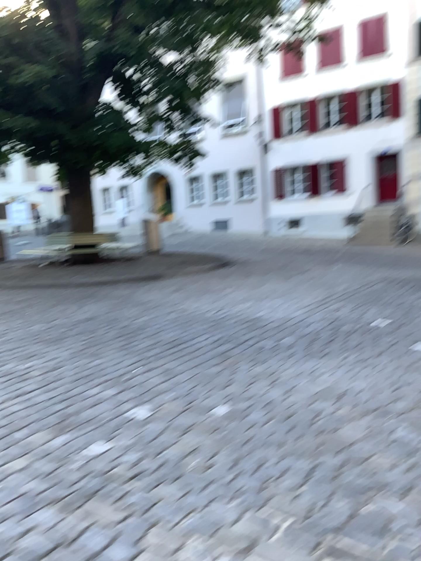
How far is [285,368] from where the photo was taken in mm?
3805

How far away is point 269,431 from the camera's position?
2.71 m

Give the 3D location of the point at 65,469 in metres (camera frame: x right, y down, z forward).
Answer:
(-0.73, 0.99, 2.37)

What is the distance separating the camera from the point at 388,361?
12.8 ft

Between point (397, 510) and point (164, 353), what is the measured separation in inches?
103

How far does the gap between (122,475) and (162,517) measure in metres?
0.39

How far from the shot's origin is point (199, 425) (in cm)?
281

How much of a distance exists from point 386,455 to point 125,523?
138 cm

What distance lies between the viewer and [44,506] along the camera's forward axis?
2070 mm

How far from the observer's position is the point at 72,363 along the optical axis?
402cm

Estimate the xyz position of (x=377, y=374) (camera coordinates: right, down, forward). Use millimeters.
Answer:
(1295, 776, 3611)

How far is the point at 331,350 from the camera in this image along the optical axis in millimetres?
4203

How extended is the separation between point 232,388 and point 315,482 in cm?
125

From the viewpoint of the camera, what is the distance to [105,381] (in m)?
3.59

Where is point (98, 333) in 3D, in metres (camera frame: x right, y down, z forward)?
(-1.17, 0.62, 4.93)

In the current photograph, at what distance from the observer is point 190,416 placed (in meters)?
2.93

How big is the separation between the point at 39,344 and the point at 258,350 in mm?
2137

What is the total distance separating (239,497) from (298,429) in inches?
29.9
